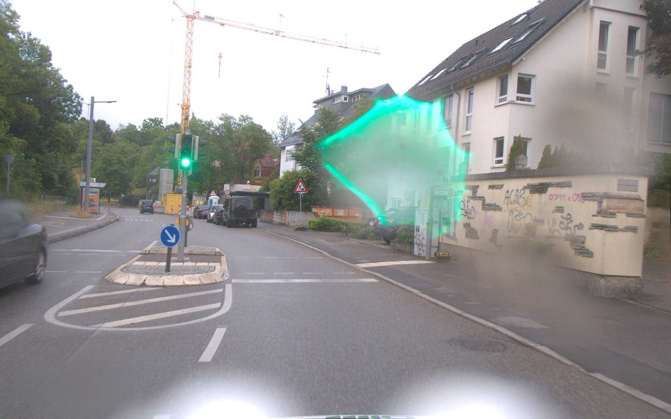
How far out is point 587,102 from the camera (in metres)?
26.7

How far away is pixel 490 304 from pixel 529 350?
8.58 ft

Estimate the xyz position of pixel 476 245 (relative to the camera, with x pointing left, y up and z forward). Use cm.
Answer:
(-353, -98, 1476)

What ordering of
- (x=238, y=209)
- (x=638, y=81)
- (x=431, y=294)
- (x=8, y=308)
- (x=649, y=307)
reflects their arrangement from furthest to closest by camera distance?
1. (x=238, y=209)
2. (x=638, y=81)
3. (x=431, y=294)
4. (x=649, y=307)
5. (x=8, y=308)

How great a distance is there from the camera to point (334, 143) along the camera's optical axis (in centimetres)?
4278

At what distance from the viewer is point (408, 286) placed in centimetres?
1095

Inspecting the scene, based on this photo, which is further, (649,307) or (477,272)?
(477,272)

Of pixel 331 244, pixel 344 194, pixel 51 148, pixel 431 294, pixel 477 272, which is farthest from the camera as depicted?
pixel 51 148

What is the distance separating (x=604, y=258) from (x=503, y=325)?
3.51 m

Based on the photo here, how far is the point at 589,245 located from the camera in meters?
10.2

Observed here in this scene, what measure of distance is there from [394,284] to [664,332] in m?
5.45

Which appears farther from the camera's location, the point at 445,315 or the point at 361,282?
the point at 361,282

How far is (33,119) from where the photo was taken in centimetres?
5502

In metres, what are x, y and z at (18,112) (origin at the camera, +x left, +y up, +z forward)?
(31.15, 8.64, 54.47)

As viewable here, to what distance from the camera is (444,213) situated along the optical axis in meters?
16.9

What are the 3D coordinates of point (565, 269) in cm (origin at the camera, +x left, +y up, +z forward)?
(-426, -114, 1073)

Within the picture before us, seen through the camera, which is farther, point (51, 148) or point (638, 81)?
point (51, 148)

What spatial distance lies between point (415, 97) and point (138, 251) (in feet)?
75.1

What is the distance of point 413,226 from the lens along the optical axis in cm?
1991

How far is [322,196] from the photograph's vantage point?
43.3m

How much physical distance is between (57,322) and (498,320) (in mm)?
5828

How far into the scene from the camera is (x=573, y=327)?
7254mm

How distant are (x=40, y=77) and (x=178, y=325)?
52.3m
